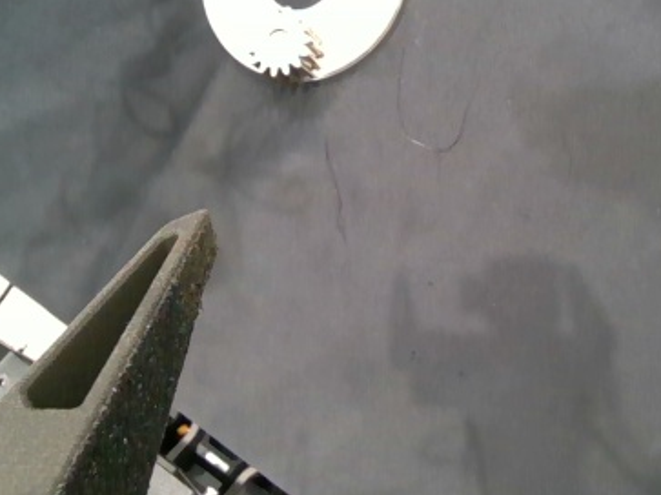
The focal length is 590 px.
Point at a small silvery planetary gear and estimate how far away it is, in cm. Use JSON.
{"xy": [288, 53], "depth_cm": 35.8}
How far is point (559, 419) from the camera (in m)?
0.348
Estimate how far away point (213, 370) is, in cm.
39.6
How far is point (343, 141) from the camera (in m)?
0.376
